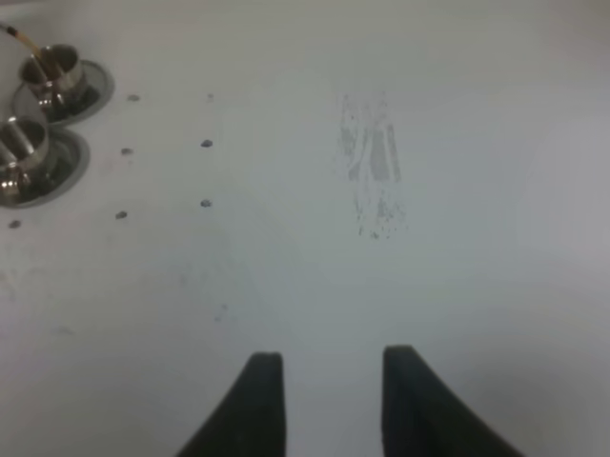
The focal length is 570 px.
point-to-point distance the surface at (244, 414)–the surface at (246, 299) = 13in
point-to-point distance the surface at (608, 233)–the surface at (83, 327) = 15in
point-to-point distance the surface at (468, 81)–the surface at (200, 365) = 14in
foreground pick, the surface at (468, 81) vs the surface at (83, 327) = The surface at (83, 327)
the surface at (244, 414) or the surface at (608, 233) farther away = The surface at (608, 233)
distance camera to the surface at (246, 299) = 17in
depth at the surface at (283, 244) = 18in
